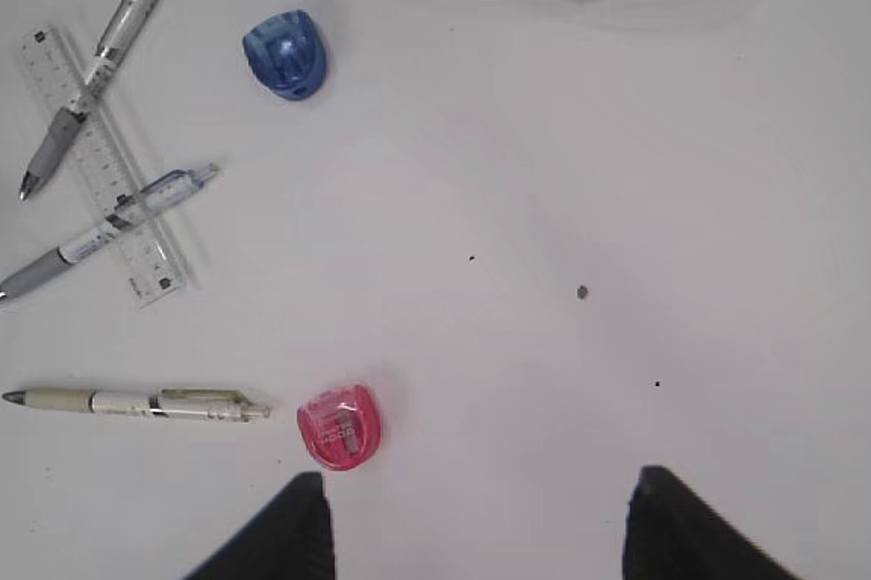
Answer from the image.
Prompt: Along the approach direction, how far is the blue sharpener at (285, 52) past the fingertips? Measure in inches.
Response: 12.0 inches

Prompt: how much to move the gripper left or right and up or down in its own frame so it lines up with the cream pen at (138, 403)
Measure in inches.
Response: left: 6.8 inches, down: 4.8 inches

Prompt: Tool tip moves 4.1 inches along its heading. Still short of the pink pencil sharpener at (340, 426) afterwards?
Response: yes

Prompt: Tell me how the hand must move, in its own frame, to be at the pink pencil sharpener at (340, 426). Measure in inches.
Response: left: 2.5 inches, down: 4.8 inches, forward: 8.7 inches

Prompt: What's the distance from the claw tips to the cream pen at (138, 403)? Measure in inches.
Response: 12.8 inches

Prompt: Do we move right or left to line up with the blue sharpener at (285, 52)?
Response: left

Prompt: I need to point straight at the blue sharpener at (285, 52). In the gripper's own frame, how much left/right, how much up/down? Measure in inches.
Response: left: 3.5 inches, up: 1.8 inches

